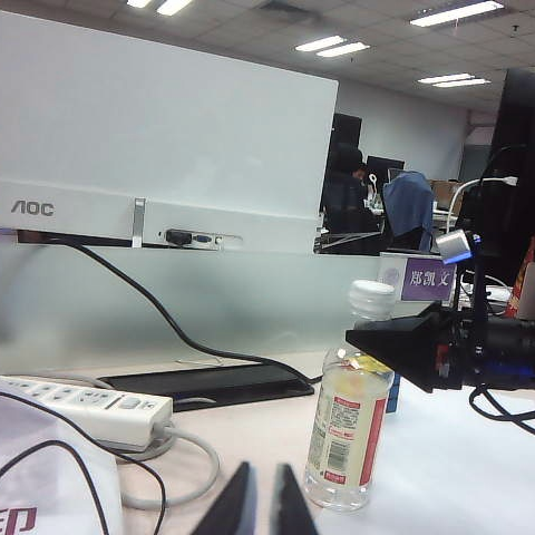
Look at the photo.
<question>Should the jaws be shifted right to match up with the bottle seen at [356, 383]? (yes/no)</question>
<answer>Yes</answer>
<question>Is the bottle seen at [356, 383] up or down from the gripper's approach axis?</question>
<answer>Down</answer>
